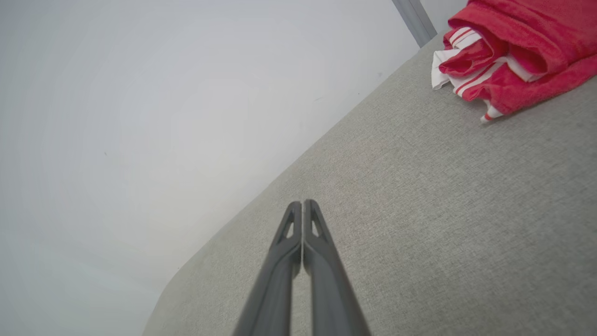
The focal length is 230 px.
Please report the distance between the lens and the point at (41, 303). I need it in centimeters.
78.2 cm
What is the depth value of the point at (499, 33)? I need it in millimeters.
186 mm
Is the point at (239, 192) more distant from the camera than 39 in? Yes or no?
no
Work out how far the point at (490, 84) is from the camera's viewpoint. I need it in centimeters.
18.8 cm
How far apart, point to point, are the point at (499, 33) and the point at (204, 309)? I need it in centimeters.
49.5 cm
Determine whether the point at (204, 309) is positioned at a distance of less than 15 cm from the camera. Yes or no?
no
